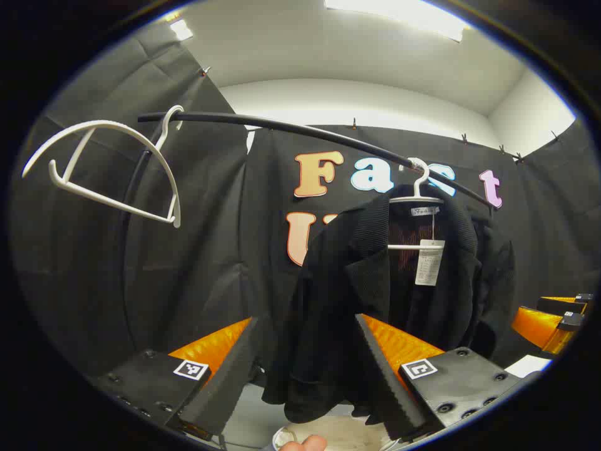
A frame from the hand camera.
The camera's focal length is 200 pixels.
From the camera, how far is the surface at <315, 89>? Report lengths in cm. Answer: 148.5 cm.
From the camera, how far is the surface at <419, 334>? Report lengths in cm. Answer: 24.2 cm.
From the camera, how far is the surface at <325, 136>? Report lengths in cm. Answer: 28.2 cm.
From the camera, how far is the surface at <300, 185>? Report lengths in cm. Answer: 102.9 cm.
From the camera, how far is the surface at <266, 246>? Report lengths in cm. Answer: 105.6 cm.
